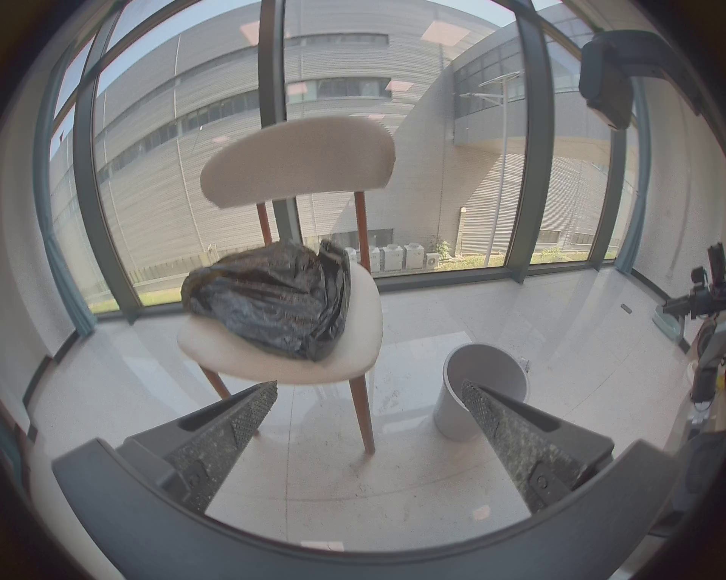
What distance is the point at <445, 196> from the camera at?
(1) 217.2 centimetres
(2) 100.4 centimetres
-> 2
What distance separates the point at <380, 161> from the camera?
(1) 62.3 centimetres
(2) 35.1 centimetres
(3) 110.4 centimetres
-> 2
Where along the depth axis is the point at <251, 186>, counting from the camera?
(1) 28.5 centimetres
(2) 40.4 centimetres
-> 2
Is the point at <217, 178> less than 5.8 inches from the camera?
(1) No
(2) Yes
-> 1
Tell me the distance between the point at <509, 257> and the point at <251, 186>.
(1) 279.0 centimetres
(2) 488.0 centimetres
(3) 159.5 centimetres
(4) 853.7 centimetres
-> 3
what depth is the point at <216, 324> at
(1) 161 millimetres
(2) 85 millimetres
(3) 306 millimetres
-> 3
